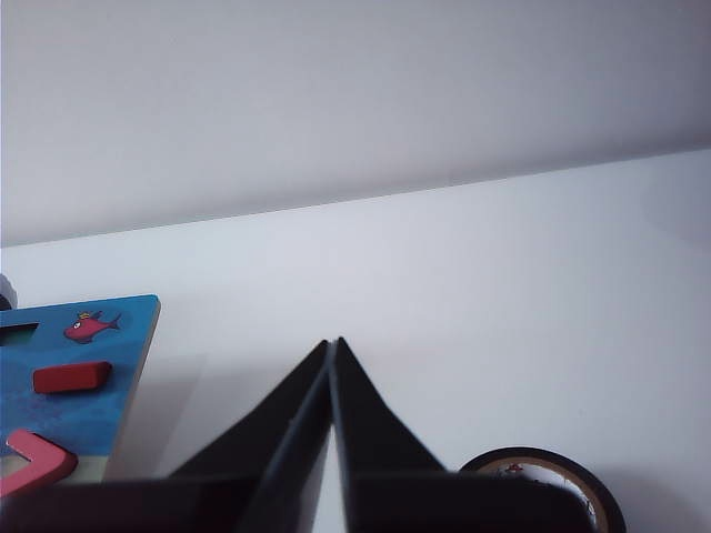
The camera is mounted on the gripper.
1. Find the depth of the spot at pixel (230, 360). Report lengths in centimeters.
Approximately 33.0 cm.
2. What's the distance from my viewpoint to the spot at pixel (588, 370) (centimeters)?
Approximately 27.2 cm.
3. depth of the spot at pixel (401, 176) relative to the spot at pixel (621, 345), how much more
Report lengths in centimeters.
Approximately 29.4 cm.
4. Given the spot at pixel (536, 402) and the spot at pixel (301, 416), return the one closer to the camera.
The spot at pixel (301, 416).
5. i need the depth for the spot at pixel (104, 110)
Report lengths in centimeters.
Approximately 53.3 cm.
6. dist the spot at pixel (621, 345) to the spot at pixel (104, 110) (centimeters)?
Approximately 52.6 cm.
